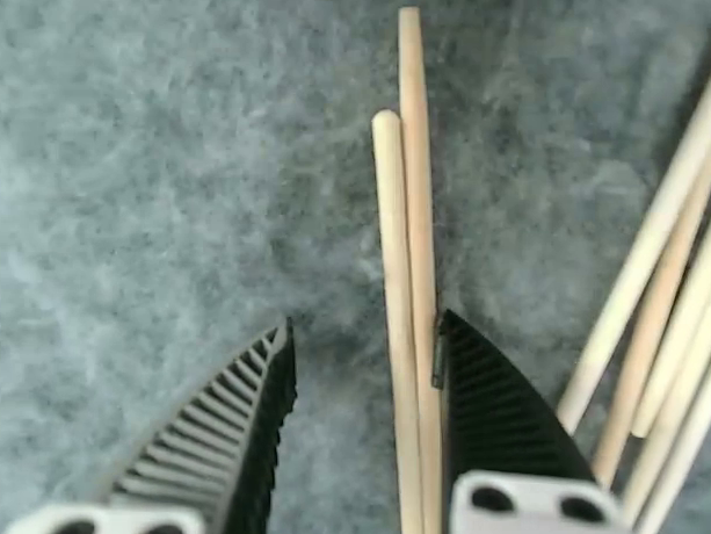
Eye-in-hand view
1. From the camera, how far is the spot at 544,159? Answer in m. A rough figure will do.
Approximately 0.12 meters.
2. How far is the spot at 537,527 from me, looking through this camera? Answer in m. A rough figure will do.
Approximately 0.07 meters.
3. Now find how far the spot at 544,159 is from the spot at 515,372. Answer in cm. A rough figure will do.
Approximately 5 centimeters.
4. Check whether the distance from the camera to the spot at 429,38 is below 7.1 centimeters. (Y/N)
N.
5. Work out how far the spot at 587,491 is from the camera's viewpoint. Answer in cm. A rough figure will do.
Approximately 8 centimeters.
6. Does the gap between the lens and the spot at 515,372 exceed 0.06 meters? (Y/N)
Y.
